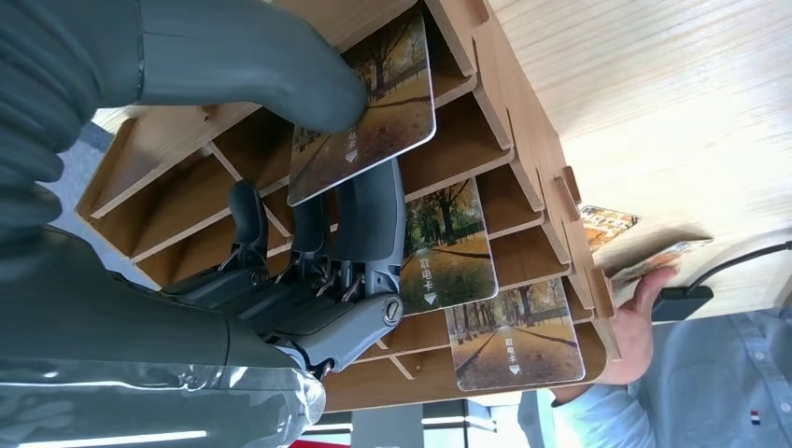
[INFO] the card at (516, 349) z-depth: 17 cm
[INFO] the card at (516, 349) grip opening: 5 cm
